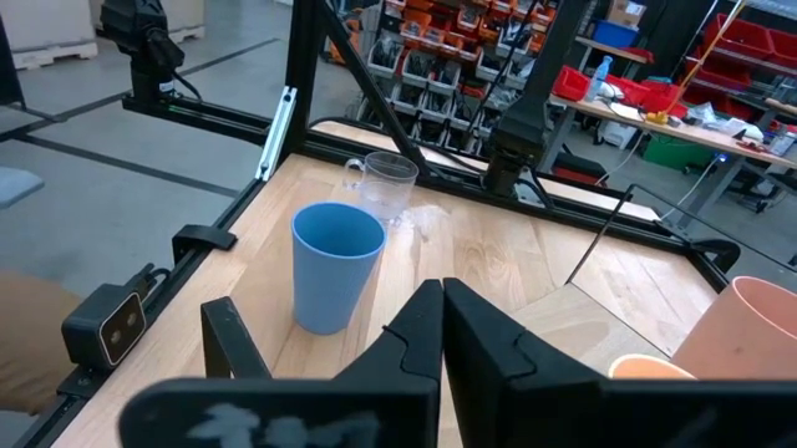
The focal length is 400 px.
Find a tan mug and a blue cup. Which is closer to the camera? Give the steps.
Tan mug: at (740, 344), depth ≈ 27.6 cm
Blue cup: at (339, 234), depth ≈ 38.7 cm
Depths: 27.6 < 38.7
Answer: tan mug
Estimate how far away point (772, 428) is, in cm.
3.5
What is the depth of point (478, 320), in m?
0.078
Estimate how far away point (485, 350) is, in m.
0.067
